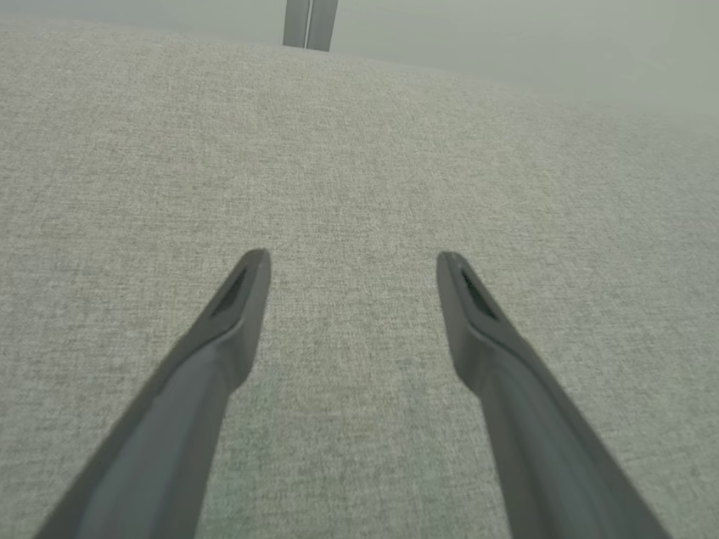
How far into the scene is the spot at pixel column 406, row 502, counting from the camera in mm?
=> It's 124 millimeters away.
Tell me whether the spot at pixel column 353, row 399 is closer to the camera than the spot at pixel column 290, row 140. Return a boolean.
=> true
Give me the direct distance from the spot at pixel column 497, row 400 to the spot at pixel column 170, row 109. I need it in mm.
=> Close to 219 millimeters.
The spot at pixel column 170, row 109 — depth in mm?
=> It's 214 millimeters away.
